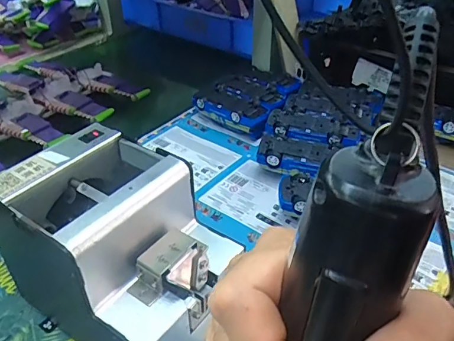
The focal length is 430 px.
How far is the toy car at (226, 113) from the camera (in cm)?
66.5
